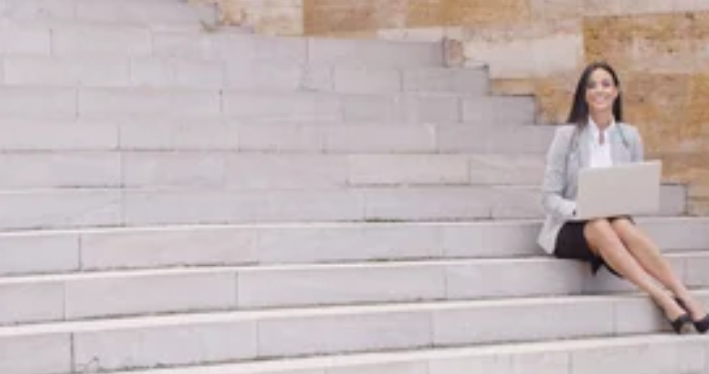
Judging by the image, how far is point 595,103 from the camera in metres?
10.4

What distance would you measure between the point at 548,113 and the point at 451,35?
89 cm

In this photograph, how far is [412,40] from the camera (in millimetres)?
13312

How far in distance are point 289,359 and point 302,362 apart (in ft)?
0.36

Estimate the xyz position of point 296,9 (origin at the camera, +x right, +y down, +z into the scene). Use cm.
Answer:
(-37, -114, 1401)

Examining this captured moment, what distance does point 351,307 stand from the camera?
940 cm

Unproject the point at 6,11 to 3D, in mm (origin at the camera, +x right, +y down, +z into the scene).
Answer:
(-2070, -1042, 13059)

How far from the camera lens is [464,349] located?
9.26 meters

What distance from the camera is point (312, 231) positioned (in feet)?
32.0

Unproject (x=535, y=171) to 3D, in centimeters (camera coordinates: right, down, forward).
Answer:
(97, -8, 1167)

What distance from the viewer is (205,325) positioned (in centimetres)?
856

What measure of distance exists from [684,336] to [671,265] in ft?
2.49

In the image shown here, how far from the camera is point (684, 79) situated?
473 inches

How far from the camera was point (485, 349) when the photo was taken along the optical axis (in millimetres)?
9270

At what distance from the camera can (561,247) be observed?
405 inches
